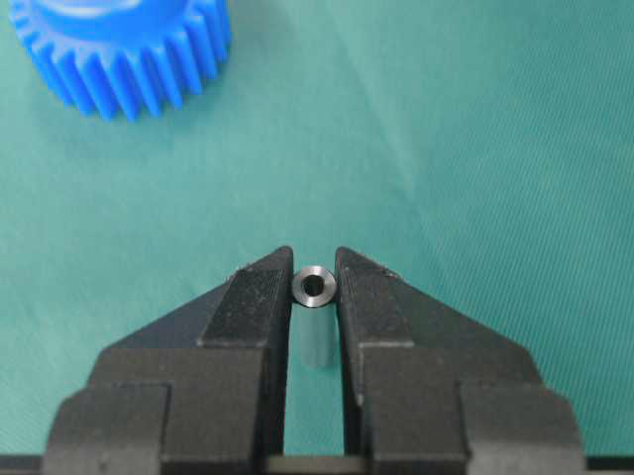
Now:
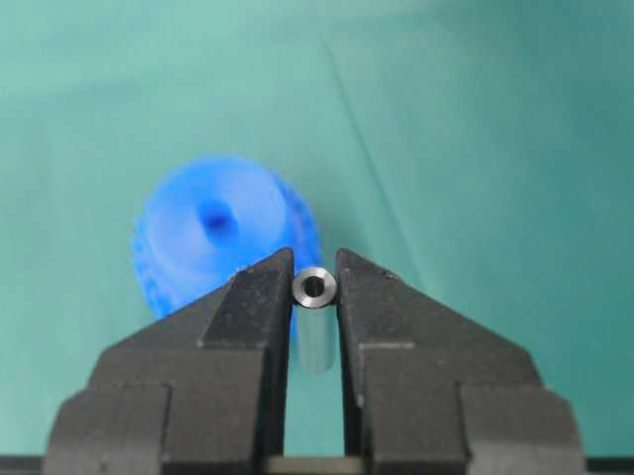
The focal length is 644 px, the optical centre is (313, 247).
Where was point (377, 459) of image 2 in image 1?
on the gripper
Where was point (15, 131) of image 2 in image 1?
out of view
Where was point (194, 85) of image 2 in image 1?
out of view
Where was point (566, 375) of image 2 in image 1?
[505, 129]
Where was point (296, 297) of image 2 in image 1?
moved
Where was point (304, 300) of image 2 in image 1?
moved
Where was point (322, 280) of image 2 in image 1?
moved
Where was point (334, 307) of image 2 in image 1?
moved
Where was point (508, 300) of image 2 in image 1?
[442, 61]
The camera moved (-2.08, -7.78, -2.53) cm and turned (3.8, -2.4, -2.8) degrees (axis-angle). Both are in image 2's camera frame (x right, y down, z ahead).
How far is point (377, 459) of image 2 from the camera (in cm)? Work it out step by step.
Match in image 1: it moves with the camera, so can't triangulate
Depth ≈ 7.4 cm
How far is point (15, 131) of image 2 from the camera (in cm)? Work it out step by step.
Match in image 1: out of view, so can't triangulate
Depth ≈ 34.5 cm
